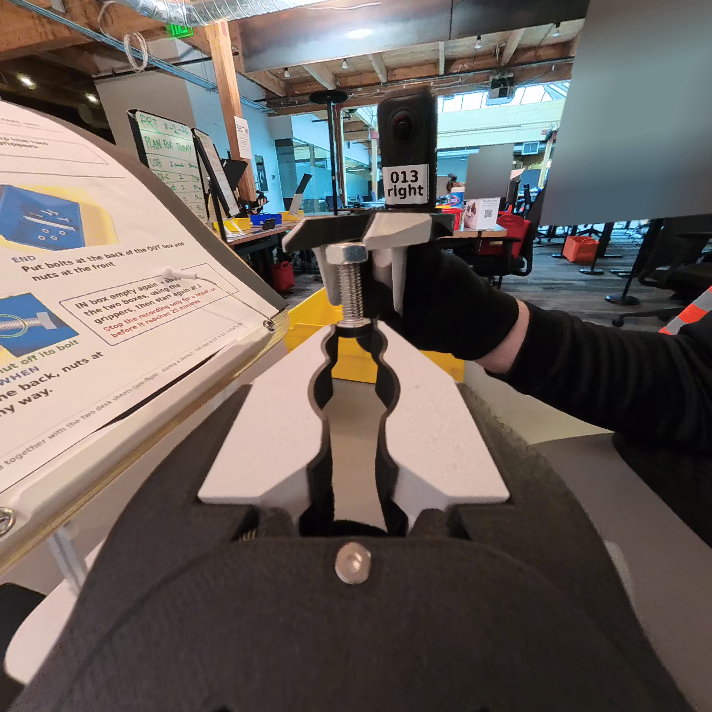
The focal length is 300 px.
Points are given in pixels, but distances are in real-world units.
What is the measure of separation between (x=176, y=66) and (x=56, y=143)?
254.12 inches

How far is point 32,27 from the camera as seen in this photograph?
3756mm

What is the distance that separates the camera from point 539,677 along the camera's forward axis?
0.126 feet

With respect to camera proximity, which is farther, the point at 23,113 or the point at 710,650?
the point at 23,113

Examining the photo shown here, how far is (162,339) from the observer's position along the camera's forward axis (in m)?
0.208

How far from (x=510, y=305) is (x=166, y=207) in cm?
34.1

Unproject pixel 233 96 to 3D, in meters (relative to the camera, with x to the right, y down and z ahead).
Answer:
(-1.480, -3.128, 3.597)

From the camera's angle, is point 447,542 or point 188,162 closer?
point 447,542

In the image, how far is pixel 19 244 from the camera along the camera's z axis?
184mm

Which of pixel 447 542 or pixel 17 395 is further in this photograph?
pixel 17 395

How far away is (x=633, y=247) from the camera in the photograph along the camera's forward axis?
187.10 inches

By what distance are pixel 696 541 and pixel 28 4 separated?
5958 millimetres

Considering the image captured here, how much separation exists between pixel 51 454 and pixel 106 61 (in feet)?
25.853

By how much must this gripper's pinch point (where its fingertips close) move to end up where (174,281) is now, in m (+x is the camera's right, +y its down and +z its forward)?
(-0.151, -0.047, 0.096)

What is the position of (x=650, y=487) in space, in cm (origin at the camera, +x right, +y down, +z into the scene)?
(29.9, 13.4, 30.3)

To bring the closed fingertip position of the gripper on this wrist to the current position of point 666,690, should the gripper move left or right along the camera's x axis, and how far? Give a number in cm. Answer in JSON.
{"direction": "right", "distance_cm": 4.2}

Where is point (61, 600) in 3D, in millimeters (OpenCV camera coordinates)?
(-235, 194, 237)

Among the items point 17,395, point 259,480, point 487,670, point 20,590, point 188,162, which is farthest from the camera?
point 188,162

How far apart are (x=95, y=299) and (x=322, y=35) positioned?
481.1 centimetres

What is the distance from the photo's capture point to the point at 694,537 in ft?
0.853

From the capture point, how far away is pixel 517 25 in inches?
118.12

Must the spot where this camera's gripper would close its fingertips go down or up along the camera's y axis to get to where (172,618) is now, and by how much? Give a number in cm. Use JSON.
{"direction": "down", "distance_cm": 5.3}

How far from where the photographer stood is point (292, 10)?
10.948ft

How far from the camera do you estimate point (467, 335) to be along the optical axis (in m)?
0.276

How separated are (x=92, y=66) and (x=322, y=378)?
318.14 inches

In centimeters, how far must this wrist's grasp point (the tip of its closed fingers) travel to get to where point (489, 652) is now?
12.6

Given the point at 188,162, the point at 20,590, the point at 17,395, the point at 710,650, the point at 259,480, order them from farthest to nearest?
the point at 188,162 → the point at 20,590 → the point at 710,650 → the point at 17,395 → the point at 259,480
